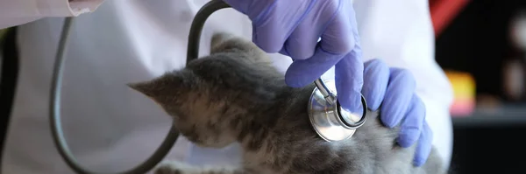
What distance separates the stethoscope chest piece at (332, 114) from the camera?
57.9 cm from the camera.
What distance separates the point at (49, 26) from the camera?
75.7 cm from the camera.
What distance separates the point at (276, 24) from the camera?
55.2 cm from the camera.
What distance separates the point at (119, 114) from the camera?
78.0 cm from the camera.
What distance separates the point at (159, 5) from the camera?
75.5 cm from the camera.
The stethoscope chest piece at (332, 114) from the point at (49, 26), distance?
Estimated: 32.0 cm.
